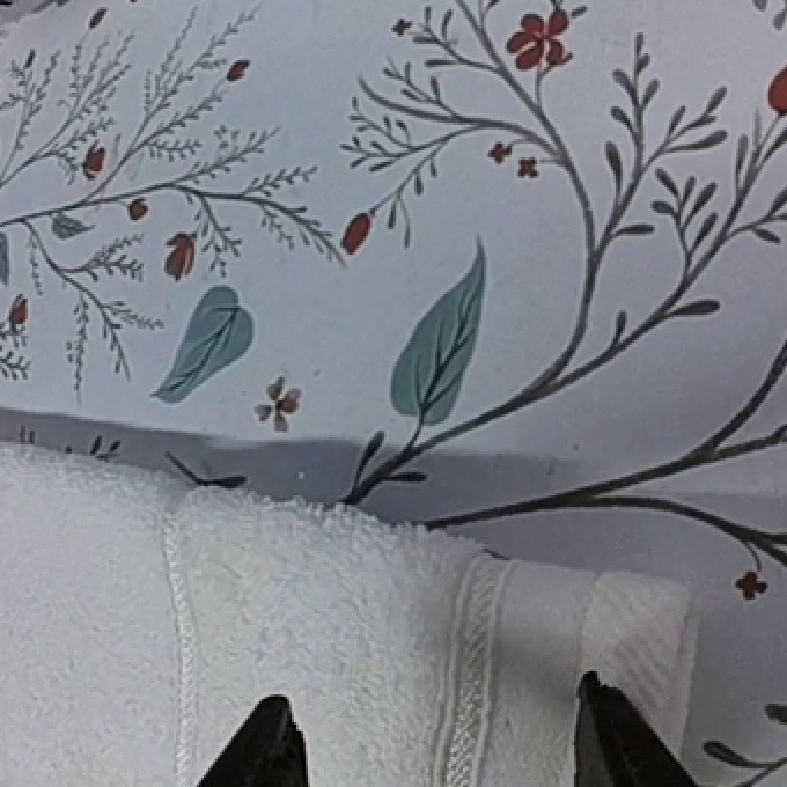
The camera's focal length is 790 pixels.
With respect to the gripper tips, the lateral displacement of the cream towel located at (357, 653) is 0.5 inches to the left.
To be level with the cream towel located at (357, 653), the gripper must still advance 0.9 inches.
